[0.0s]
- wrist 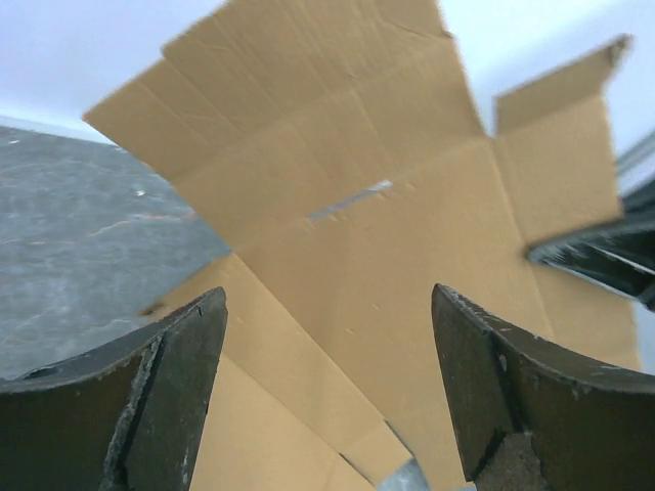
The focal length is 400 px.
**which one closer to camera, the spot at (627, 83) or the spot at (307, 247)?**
the spot at (307, 247)

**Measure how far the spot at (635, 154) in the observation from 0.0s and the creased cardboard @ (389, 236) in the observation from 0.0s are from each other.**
82.1 cm

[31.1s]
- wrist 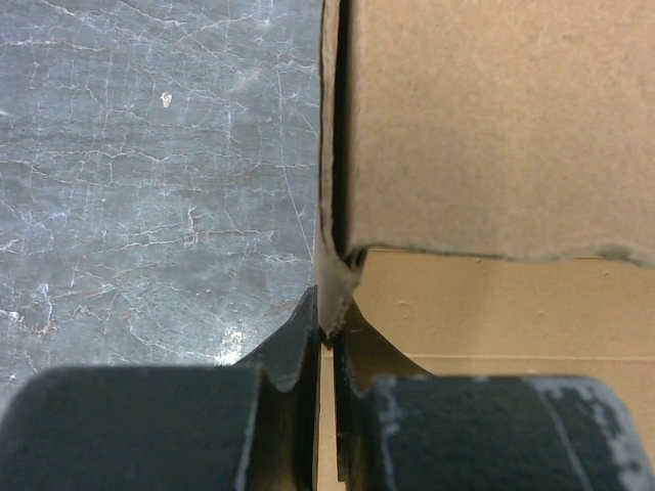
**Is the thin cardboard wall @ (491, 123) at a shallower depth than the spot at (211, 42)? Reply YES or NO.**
YES

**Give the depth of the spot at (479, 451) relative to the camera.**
3.0 cm

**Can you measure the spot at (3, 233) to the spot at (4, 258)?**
1.4 cm

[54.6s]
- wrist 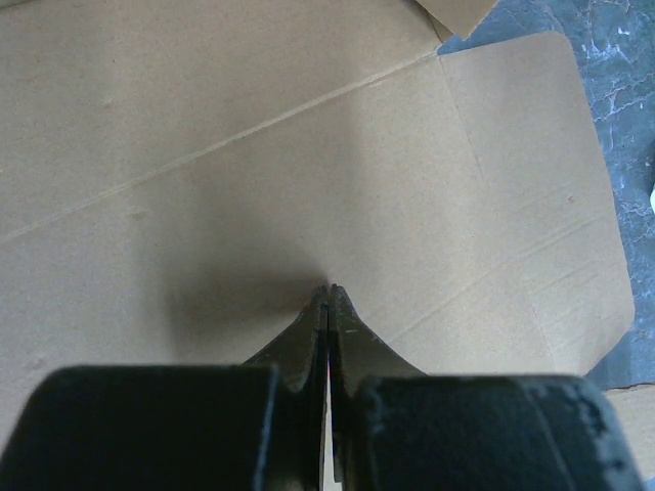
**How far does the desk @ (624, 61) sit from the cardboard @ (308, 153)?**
19.5 cm

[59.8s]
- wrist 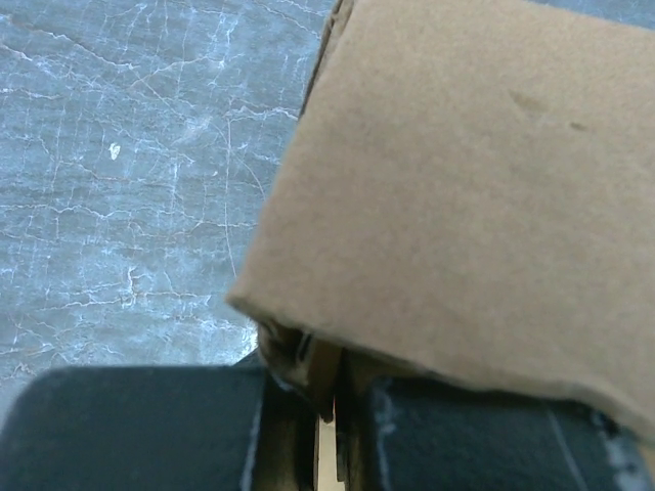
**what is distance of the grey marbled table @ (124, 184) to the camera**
23.9 cm

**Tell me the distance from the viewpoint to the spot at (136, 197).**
23.8 cm

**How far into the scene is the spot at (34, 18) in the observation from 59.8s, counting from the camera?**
26.2 cm

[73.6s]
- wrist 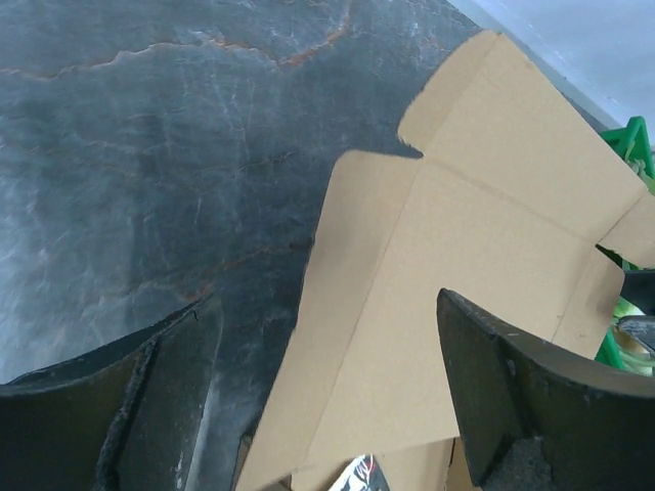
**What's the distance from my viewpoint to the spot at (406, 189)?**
18.9 cm

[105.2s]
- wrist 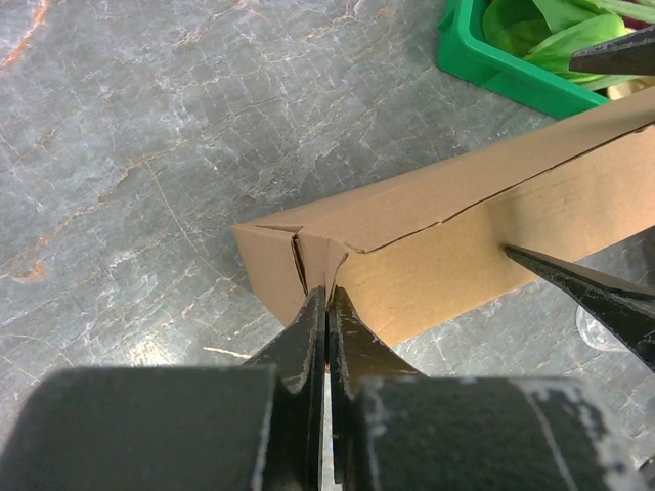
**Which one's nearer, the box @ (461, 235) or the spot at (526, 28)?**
the box @ (461, 235)

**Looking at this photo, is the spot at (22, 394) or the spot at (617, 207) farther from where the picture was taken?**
the spot at (22, 394)

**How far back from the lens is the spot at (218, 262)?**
33.1 cm

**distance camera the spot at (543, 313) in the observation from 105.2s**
42.9 cm

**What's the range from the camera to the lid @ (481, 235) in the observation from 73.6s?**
23.9 cm

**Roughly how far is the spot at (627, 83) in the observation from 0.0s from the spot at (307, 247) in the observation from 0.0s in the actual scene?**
70.5 cm

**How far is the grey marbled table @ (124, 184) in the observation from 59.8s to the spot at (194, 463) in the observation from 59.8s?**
24.6 cm

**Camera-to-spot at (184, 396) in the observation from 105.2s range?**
3.2 cm

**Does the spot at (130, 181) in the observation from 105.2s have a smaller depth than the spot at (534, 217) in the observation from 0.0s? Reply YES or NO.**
NO

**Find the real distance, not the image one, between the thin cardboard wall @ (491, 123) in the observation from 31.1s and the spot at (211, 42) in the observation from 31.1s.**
24.0 cm

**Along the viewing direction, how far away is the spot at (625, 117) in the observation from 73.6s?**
64.2 cm

